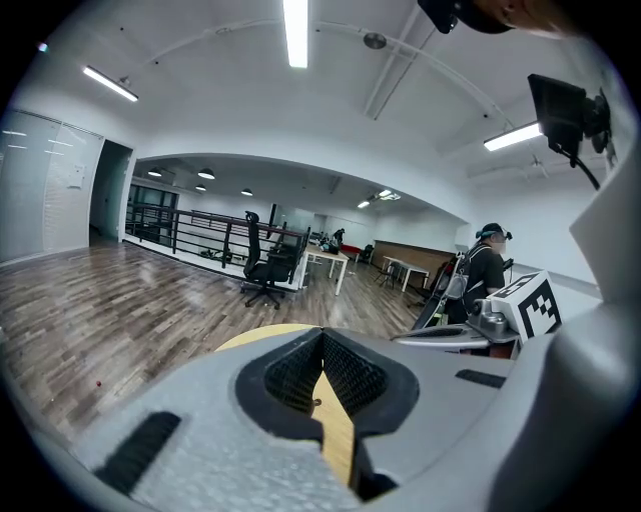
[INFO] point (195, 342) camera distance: 0.95 metres.
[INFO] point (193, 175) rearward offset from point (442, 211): 1.60 metres.
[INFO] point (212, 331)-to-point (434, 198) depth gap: 1.32 metres.
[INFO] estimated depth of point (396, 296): 3.42 metres.
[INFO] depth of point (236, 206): 4.58 metres.
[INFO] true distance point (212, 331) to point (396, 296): 3.67 metres.
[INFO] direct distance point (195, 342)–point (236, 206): 4.66 metres.
